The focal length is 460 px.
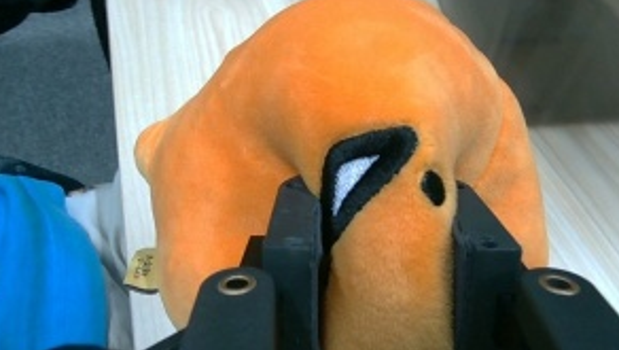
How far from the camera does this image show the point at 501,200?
0.351ft

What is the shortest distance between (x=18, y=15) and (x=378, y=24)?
33.2cm

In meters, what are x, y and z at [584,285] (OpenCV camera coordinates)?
(0.042, 0.017, 0.068)

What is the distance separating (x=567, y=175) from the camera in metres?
0.24

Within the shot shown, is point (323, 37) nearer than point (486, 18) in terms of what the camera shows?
Yes

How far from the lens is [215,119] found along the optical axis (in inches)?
4.22

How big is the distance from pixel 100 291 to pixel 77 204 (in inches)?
3.12

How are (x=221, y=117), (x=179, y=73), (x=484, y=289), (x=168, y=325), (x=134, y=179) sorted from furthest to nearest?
(x=179, y=73) > (x=134, y=179) > (x=168, y=325) > (x=221, y=117) > (x=484, y=289)

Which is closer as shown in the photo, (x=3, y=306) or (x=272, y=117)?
(x=272, y=117)

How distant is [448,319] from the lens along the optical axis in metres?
0.08

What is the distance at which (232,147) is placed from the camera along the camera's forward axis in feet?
0.34

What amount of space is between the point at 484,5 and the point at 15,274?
0.27 m

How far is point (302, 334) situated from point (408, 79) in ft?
0.16

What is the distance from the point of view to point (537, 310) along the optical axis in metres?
0.06

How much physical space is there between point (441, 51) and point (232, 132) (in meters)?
0.05

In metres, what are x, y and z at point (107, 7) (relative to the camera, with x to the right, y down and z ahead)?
(-0.140, -0.117, 0.328)

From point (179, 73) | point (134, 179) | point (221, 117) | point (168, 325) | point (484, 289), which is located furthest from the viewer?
point (179, 73)

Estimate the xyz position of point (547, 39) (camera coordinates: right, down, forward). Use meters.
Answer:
(0.114, -0.065, 0.215)

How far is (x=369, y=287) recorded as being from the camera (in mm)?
76

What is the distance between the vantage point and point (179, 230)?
0.11 meters

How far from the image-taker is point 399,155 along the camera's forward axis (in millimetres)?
79

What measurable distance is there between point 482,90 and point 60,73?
4.095 feet

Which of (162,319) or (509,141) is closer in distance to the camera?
(509,141)
